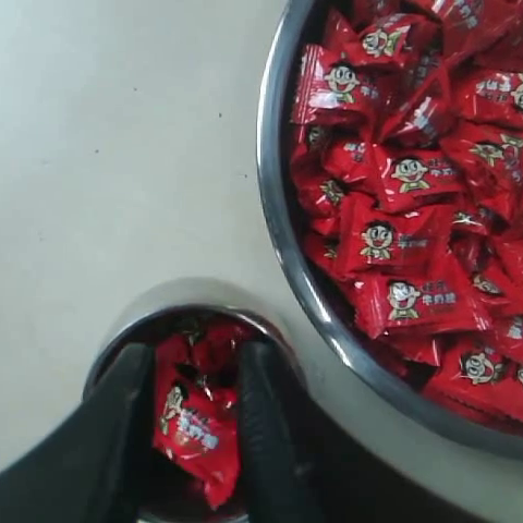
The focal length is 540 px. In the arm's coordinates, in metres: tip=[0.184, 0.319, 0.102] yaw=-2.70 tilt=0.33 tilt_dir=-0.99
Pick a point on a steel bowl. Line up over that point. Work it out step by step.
Steel bowl: at (304, 16)
Going straight down, the gripper lands at: (203, 334)
Gap right in the picture ≈ 0.034 m
Gap up in the picture ≈ 0.112 m
Picture right, in the arm's axes = (cos(yaw), sin(yaw)) = (cos(-2.70), sin(-2.70)) = (-0.904, -0.427)
Picture up, in the arm's axes = (-sin(yaw), cos(yaw)) = (0.427, -0.904)
Move = gap right · picture right + gap up · picture up = 0.034 · (-0.904, -0.427) + 0.112 · (0.427, -0.904) = (0.017, -0.116) m
Goal = tip + move = (0.184, 0.319) + (0.017, -0.116) = (0.201, 0.203) m
Length of the move = √(0.017² + (-0.116)²) = 0.117 m
Lined up before moving (within 0.02 m)? 0.117 ≥ 0.02, so no
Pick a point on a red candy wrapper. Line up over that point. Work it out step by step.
Red candy wrapper: at (393, 244)
Going straight down, the gripper lands at: (203, 334)
Gap right in the picture ≈ 0.069 m
Gap up in the picture ≈ 0.028 m
Picture right, in the arm's axes = (cos(yaw), sin(yaw)) = (cos(-2.70), sin(-2.70)) = (-0.904, -0.427)
Picture up, in the arm's axes = (-sin(yaw), cos(yaw)) = (0.427, -0.904)
Move = gap right · picture right + gap up · picture up = 0.069 · (-0.904, -0.427) + 0.028 · (0.427, -0.904) = (-0.050, -0.055) m
Goal = tip + move = (0.184, 0.319) + (-0.050, -0.055) = (0.134, 0.264) m
Length of the move = √((-0.050)² + (-0.055)²) = 0.074 m
Lined up before moving (within 0.02 m)? 0.074 ≥ 0.02, so no
